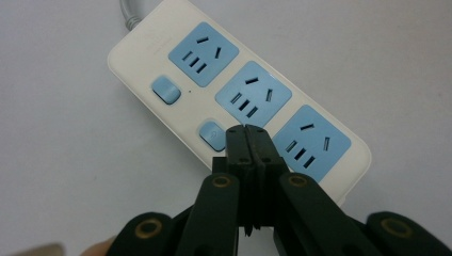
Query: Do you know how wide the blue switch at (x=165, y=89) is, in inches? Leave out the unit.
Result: 0.5
